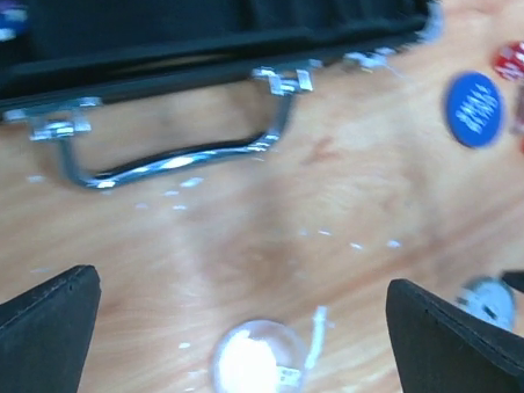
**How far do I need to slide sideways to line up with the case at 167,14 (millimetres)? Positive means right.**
-37

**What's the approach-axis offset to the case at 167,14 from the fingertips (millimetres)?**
141

